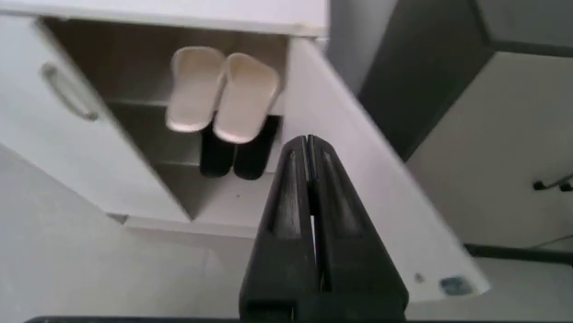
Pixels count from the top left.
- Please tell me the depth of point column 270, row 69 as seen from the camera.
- 54.3cm
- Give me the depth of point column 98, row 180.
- 72.3cm
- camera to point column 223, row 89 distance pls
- 55.1cm
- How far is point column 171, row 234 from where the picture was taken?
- 112.3cm
